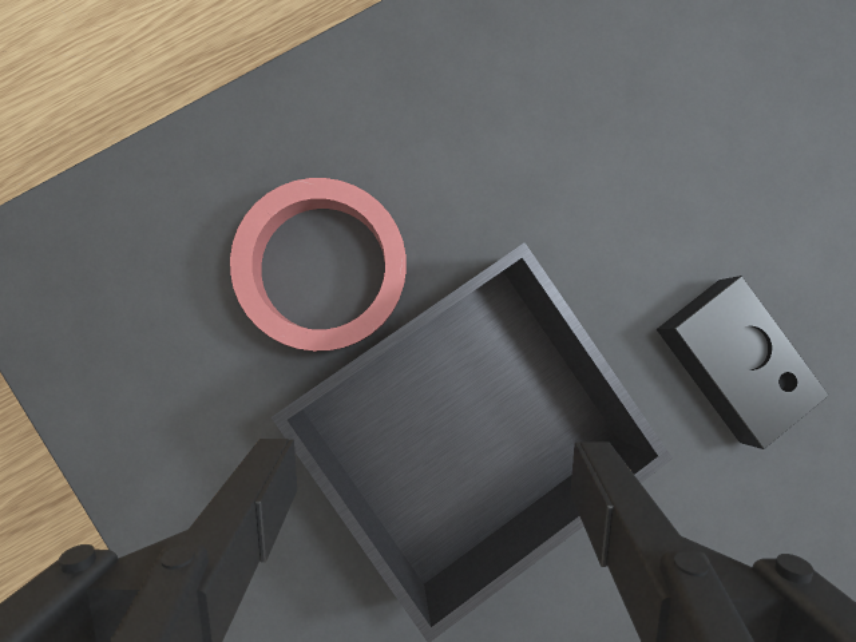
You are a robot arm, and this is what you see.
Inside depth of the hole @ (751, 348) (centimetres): 0.4
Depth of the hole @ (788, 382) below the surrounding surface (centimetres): 0.9
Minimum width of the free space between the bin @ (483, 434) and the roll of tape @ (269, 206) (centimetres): 0.7
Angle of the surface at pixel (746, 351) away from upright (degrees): 90
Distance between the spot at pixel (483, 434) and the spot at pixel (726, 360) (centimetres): 15.5
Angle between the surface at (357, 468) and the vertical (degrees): 90
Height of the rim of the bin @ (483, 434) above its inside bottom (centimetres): 5.0
